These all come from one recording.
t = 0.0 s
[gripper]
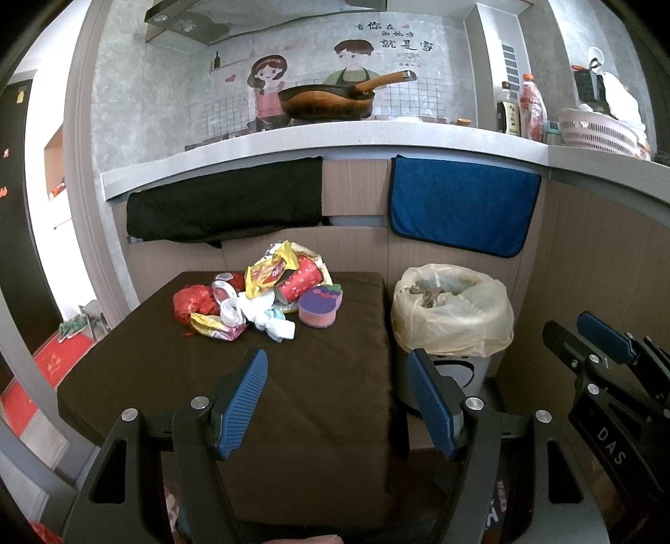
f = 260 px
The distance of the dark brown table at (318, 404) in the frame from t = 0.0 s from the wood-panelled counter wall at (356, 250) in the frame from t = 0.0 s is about 0.393 m.
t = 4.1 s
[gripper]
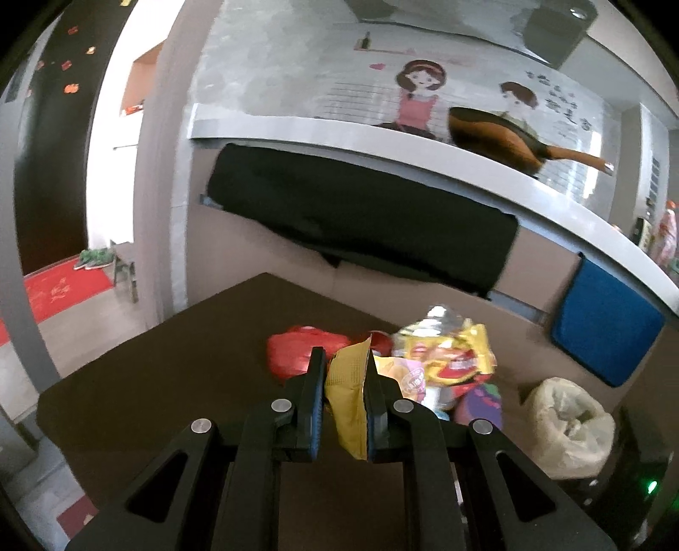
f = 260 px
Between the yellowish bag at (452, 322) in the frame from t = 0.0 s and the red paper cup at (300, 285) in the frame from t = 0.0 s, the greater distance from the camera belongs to the red paper cup.
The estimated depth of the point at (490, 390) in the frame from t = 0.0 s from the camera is 0.699 m.
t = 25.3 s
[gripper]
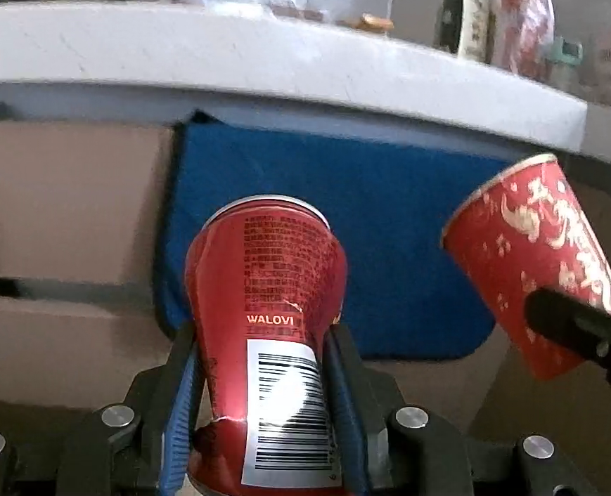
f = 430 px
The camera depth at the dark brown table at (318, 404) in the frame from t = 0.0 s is 0.290 m.
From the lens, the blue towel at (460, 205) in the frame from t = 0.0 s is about 0.508 m away.
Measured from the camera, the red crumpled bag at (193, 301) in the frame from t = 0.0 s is 0.422 m away.
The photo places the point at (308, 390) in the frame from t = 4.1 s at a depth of 0.084 m.
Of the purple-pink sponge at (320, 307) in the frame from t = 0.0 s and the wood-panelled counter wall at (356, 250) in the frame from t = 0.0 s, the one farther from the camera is the wood-panelled counter wall.
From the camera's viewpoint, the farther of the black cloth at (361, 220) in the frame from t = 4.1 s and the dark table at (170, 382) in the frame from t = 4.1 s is the black cloth.
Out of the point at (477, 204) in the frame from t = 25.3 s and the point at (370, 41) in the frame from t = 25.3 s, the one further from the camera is the point at (370, 41) in the frame from t = 25.3 s.
